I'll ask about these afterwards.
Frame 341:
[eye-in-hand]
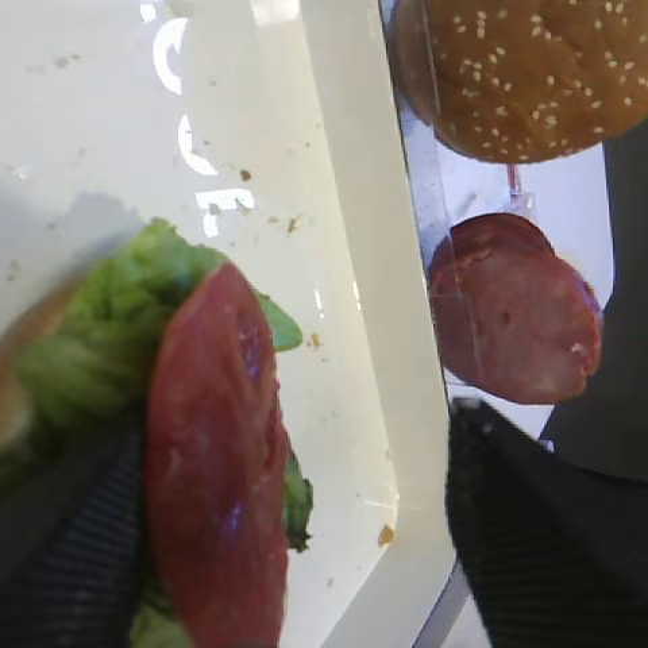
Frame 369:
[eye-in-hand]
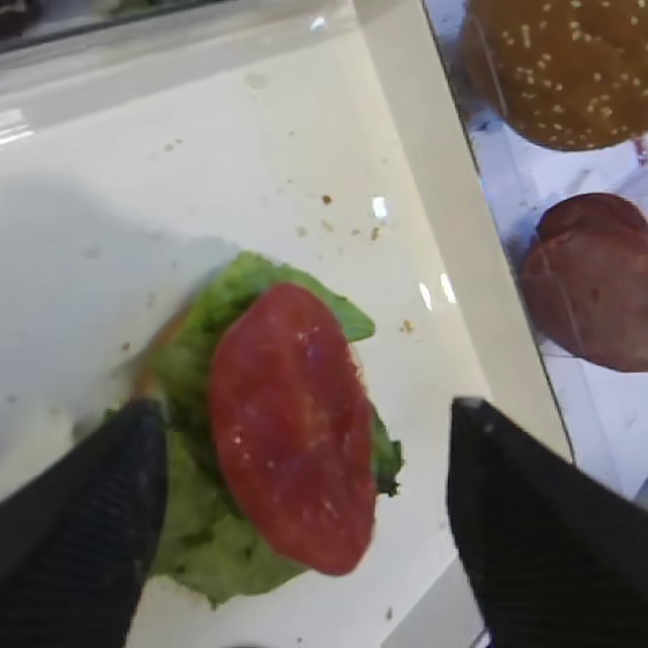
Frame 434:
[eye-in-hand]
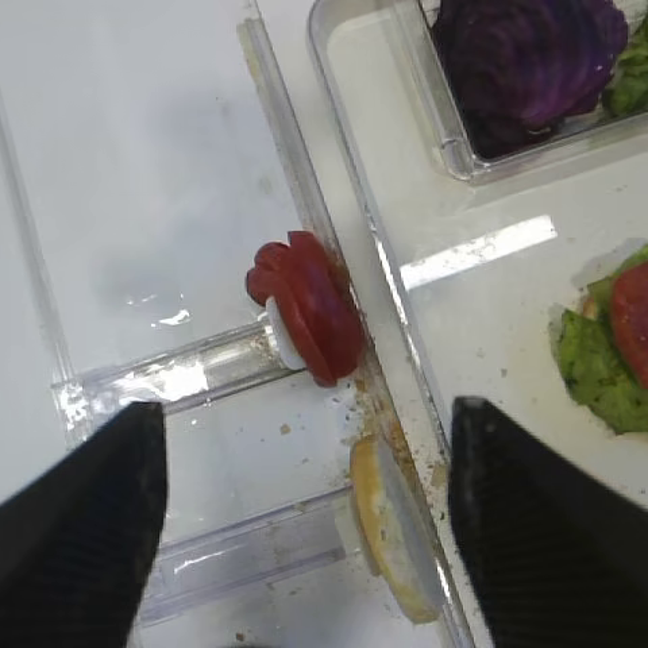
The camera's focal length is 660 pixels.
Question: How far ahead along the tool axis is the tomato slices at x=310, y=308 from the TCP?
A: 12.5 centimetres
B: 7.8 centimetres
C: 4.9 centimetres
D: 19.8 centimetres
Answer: D

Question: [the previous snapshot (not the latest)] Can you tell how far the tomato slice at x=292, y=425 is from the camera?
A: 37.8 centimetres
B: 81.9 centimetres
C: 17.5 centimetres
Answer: C

